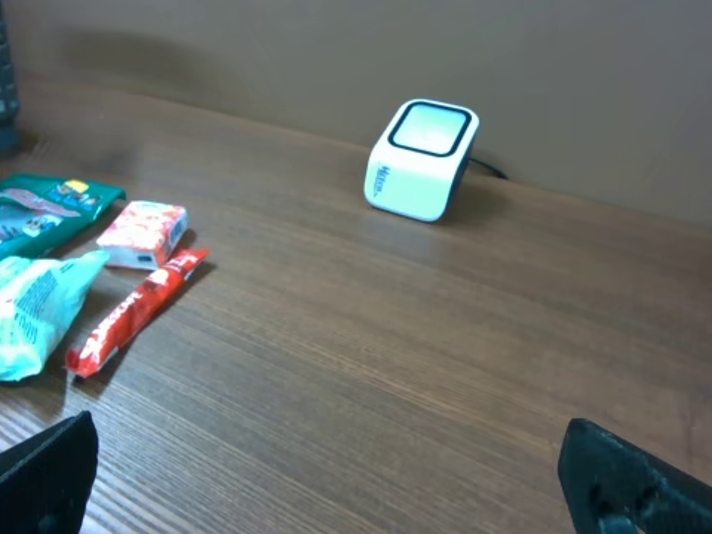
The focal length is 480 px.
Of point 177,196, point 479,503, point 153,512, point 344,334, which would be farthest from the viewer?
point 177,196

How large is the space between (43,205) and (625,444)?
0.489 metres

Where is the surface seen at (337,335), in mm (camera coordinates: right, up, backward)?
(-14, -51, -355)

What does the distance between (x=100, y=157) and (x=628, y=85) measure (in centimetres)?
60.0

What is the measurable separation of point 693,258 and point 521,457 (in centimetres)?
33.6

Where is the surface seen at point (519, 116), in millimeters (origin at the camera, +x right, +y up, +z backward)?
(190, 176, -570)

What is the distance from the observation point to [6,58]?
0.538 meters

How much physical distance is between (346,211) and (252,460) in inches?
11.77

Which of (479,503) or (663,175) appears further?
(663,175)

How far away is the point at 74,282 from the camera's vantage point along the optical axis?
1.099 ft

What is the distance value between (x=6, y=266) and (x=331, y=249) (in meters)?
0.256

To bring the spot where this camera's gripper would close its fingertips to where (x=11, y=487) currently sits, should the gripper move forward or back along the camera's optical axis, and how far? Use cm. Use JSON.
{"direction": "back", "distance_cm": 2.8}

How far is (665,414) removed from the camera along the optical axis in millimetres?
326

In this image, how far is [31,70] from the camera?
33.18 inches

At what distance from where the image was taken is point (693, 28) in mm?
469

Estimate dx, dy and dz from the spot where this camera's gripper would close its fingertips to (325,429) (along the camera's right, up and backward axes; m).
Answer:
(-0.013, -0.063, -0.194)

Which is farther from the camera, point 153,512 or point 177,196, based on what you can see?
point 177,196

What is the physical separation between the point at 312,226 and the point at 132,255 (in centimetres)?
17.1

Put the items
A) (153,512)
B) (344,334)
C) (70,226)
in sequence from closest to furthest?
1. (153,512)
2. (344,334)
3. (70,226)

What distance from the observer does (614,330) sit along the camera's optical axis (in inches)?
15.47

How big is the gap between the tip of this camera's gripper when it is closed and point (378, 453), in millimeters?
200

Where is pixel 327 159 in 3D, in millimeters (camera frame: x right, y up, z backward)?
(-38, 138, -616)

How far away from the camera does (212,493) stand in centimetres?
24.9

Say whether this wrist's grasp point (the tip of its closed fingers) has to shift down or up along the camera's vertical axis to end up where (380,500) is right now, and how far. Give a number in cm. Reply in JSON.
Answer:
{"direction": "down", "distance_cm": 9.0}

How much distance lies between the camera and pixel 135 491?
24.5cm

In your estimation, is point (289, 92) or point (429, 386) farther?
point (289, 92)

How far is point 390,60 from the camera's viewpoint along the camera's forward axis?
23.43 inches
